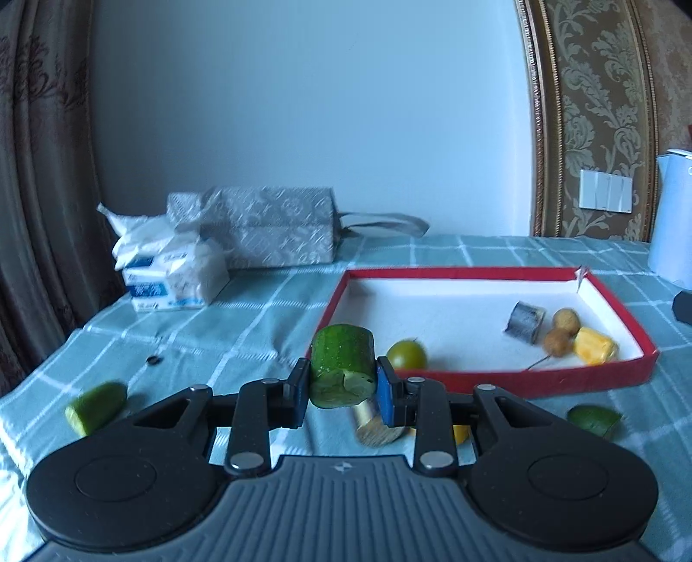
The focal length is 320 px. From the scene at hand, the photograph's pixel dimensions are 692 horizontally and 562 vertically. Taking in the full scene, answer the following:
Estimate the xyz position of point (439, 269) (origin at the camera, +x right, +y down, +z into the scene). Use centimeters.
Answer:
(11.7, -2.2, 38.2)

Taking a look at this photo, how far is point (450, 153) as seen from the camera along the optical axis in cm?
67.4

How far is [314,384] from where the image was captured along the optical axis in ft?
0.437

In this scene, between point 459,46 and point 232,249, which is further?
point 459,46

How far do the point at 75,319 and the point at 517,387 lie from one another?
1044mm

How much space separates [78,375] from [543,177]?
2.834 ft

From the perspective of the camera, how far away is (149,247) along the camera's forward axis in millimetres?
389

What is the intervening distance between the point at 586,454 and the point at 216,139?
0.901 meters

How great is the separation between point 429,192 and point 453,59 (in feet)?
1.103

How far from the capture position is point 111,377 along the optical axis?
275mm

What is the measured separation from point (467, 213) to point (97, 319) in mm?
791

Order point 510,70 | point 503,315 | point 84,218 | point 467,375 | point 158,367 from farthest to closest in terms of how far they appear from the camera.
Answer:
point 84,218 → point 510,70 → point 503,315 → point 158,367 → point 467,375

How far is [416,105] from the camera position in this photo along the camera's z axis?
64.1cm

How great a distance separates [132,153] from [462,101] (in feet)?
3.075

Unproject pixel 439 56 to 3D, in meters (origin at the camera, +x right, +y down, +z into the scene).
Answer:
(0.220, -0.528, 0.577)

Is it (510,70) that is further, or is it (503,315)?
(510,70)

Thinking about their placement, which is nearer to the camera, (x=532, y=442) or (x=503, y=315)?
(x=532, y=442)

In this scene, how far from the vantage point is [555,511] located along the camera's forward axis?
38 millimetres

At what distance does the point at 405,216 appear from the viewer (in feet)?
1.889

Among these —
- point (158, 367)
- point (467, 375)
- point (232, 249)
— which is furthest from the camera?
point (232, 249)

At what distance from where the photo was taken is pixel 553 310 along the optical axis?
1.039 ft

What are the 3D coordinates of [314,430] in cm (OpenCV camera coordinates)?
(-2.1, 10.3, 21.7)

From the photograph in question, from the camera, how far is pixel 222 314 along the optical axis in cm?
38.7
